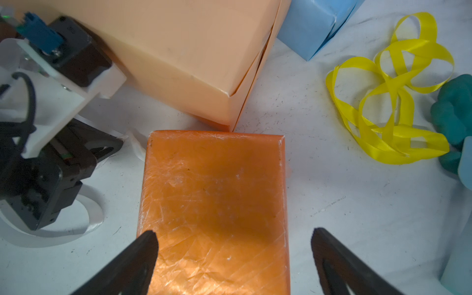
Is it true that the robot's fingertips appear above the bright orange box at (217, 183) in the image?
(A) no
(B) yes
(A)
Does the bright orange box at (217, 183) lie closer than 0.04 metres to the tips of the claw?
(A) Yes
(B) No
(B)
